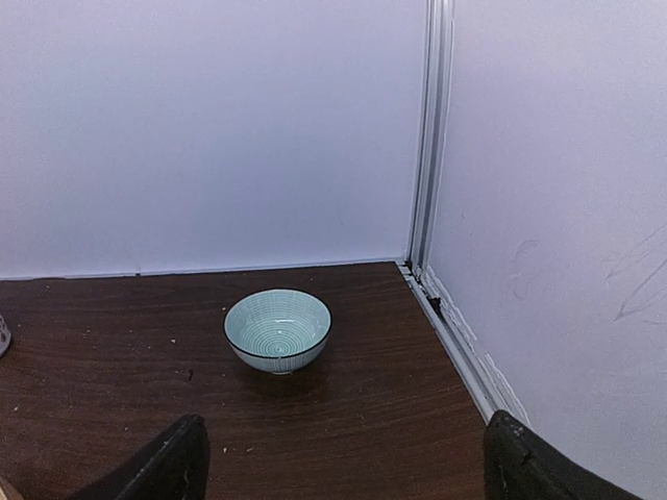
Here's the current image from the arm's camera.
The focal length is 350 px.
camera depth of pixel 568,81: 24.4cm
camera depth of pixel 296,244: 57.4cm
camera depth of pixel 521,247: 34.8cm
camera depth of pixel 332,36: 43.6cm
camera depth of pixel 398,290: 51.2cm
camera depth of pixel 326,417: 31.4cm
pixel 556,210 z distance from camera: 28.9cm
